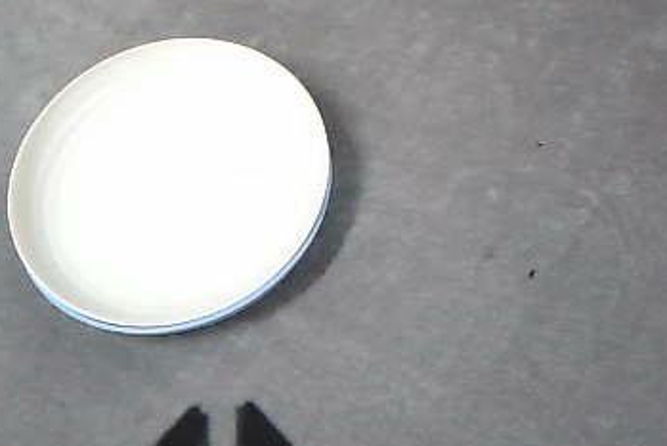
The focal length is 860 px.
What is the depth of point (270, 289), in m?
0.502
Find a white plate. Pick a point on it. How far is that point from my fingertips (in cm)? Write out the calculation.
Where the fingertips would meet: pixel (225, 434), depth ≈ 12.3 cm
White plate: pixel (171, 182), depth ≈ 54.7 cm
Forward = object depth − fingertip depth = 54.7 − 12.3 = 42.4 cm
Right of the fingertips ≈ -3.1 cm
Down from the fingertips ≈ -5.8 cm
Straight-line distance = √(forward² + right² + down²) = √(42.4² + (-3.1)² + (-5.8)²) = 42.9 cm
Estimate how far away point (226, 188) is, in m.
0.534
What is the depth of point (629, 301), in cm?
45.1
